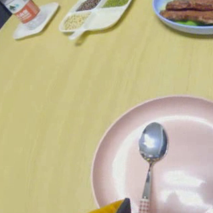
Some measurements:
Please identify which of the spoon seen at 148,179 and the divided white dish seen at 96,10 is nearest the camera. The spoon
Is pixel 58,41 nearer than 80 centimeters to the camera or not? Yep
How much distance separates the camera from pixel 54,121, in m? 0.358 meters
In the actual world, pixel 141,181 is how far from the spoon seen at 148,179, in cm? 1.1 centimeters
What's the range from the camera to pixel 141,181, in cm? 24.5 centimeters
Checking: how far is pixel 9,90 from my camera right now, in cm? 46.2 centimeters
